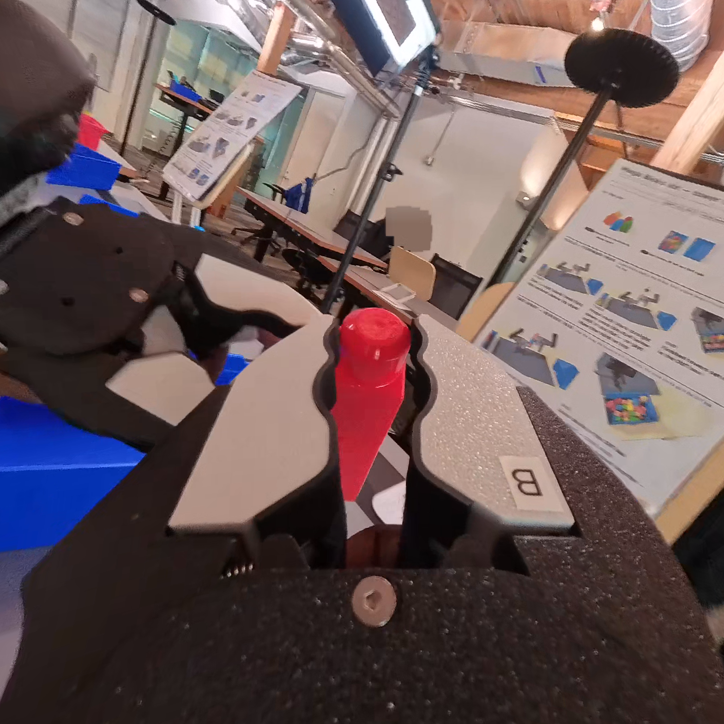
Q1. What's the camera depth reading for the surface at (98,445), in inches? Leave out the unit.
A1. 17.5

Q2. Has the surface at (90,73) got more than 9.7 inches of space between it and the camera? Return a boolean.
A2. False

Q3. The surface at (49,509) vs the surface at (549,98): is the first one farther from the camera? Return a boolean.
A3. False

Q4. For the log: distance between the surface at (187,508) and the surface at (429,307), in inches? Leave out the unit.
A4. 99.7

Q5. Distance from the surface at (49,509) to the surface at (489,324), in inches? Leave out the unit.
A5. 20.0

